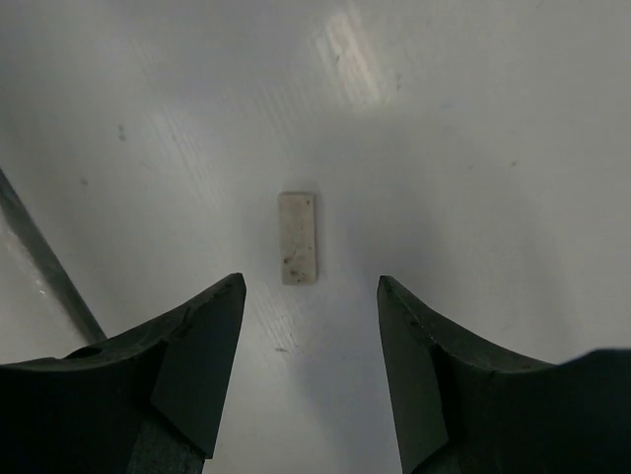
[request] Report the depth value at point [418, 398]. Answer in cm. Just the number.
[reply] 8.5
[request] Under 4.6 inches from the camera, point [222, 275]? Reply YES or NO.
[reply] NO.
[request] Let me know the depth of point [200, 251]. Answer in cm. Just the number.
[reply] 23.9
